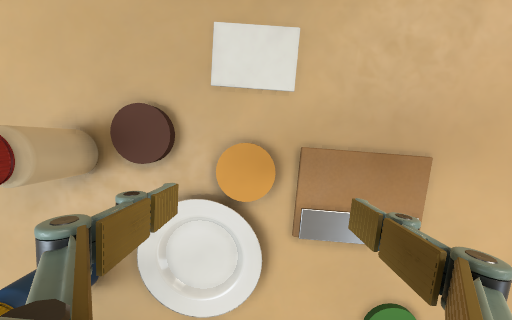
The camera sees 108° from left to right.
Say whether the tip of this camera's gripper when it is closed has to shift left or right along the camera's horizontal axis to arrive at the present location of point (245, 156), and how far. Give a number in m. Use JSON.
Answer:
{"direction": "left", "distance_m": 0.025}

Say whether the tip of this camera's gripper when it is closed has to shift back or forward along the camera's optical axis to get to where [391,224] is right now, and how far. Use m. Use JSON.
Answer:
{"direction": "back", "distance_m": 0.059}

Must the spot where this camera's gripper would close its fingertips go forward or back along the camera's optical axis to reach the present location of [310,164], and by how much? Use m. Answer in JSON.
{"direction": "forward", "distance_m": 0.125}

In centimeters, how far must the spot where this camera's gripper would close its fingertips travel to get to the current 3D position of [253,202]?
14.6

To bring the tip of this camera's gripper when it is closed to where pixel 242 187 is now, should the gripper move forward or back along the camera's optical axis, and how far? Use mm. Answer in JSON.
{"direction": "forward", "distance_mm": 124}

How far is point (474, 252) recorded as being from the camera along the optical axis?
0.099 metres

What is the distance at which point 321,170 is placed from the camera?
1.051ft

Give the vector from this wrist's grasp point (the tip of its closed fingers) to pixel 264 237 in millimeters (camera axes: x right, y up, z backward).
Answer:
(8, -94, -149)

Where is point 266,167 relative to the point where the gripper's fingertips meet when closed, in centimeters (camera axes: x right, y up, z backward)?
(1.0, 3.5, -11.9)

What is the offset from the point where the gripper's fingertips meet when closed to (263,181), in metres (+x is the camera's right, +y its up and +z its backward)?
(0.005, 0.011, -0.122)

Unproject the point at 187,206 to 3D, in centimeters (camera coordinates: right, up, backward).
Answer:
(-11.7, -7.9, -32.1)

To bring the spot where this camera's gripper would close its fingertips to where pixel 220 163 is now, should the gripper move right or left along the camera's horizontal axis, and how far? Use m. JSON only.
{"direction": "left", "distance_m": 0.067}

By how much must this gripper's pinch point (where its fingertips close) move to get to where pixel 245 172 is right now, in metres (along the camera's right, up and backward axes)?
(-0.025, 0.026, -0.121)

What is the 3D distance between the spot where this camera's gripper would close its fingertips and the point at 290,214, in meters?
0.161

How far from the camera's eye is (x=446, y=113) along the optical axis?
1.029 feet

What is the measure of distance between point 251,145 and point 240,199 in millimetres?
93

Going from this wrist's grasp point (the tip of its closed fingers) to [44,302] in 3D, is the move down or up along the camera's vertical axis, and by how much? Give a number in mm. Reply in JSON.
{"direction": "up", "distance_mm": 22}

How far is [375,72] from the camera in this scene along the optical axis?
30.9 centimetres

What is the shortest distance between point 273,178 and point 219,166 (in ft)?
0.303

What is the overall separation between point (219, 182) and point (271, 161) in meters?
0.094
